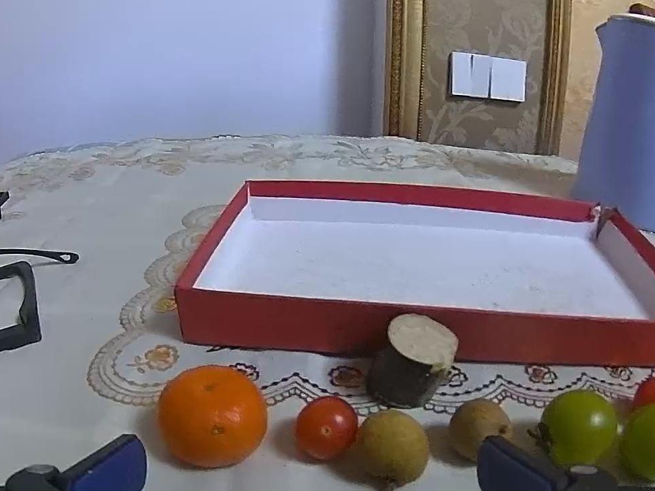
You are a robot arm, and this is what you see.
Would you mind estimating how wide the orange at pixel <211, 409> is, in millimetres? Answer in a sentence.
The width across the orange at pixel <211, 409> works out to 43 millimetres.
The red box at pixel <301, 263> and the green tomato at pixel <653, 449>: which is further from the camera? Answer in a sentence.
Seen from the camera, of the red box at pixel <301, 263> and the green tomato at pixel <653, 449> the further one is the red box.
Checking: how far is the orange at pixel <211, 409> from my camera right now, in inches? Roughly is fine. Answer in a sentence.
From the lens, the orange at pixel <211, 409> is about 7 inches away.
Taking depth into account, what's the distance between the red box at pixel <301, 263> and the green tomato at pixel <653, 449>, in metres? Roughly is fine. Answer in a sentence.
The red box at pixel <301, 263> and the green tomato at pixel <653, 449> sit about 0.25 metres from each other.
